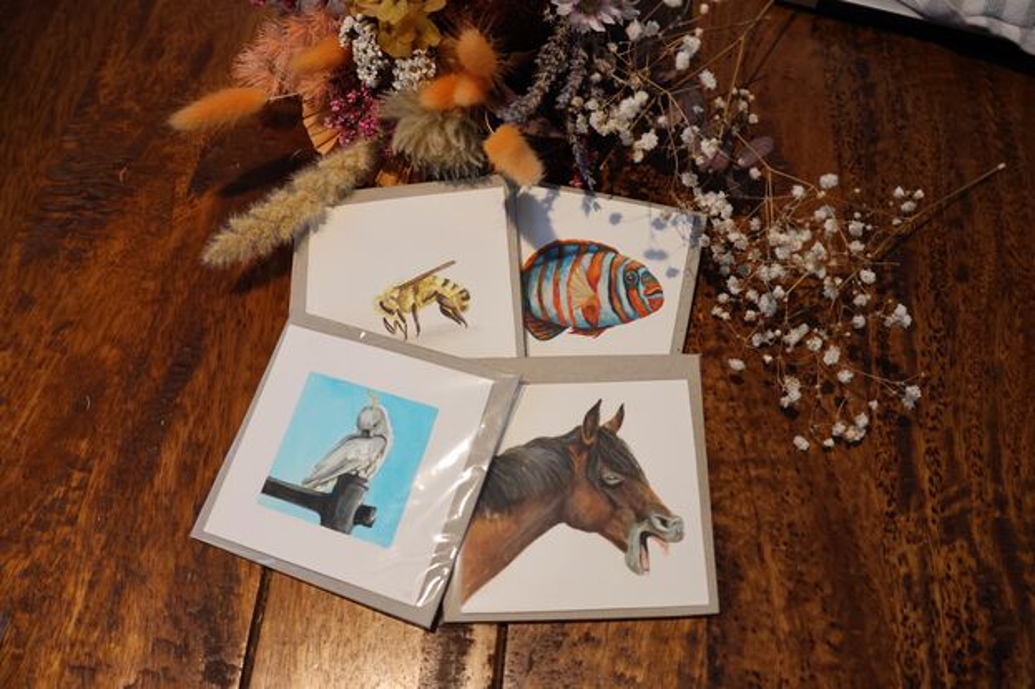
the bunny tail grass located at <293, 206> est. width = 25 millimeters.
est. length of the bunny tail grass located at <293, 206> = 110 millimeters.
